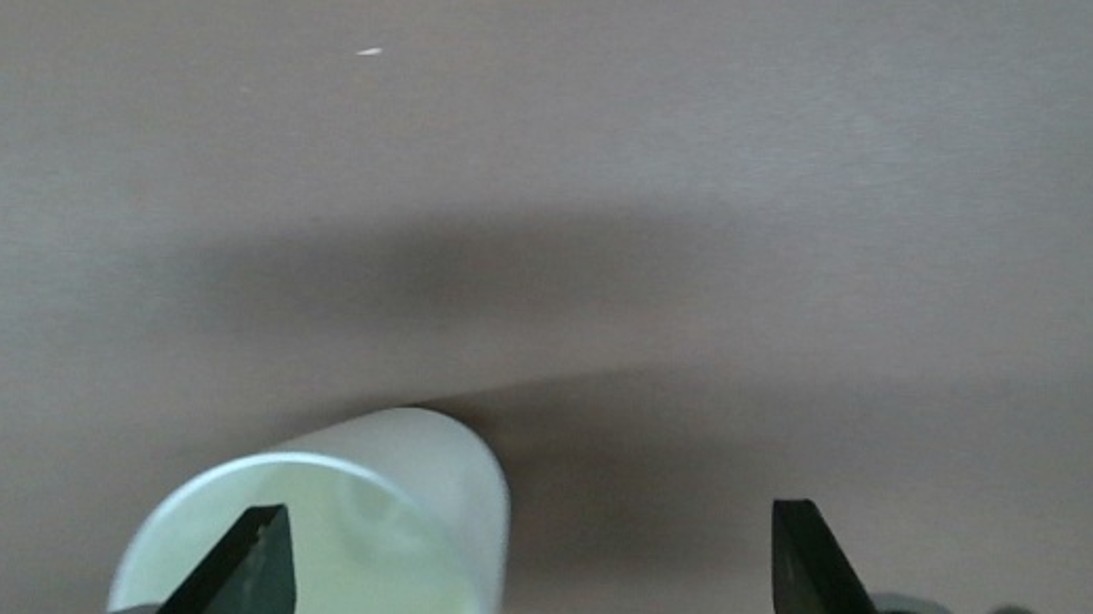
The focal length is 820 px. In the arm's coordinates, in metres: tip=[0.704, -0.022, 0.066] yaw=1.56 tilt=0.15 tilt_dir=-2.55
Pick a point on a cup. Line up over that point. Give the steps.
Cup: at (381, 598)
Going straight down, the gripper lands at: (566, 430)
Error right in the image: about -0.050 m
Error up in the image: about -0.042 m
Image right, in the arm's axes = (cos(yaw), sin(yaw)) = (cos(1.56), sin(1.56)) = (0.011, 1.000)
Image up, in the arm's axes = (-sin(yaw), cos(yaw)) = (-1.000, 0.011)
Move = error right * image right + error up * image up = -0.050 * (0.011, 1.000) + (-0.042) * (-1.000, 0.011) = (0.041, -0.050) m
New position = tip + move = (0.704, -0.022) + (0.041, -0.050) = (0.745, -0.072) m
Distance to move = sqrt(0.041^2 + (-0.050)^2) = 0.065 m
Lined up before moving (within 0.02 m)? 0.065 >= 0.02, so no
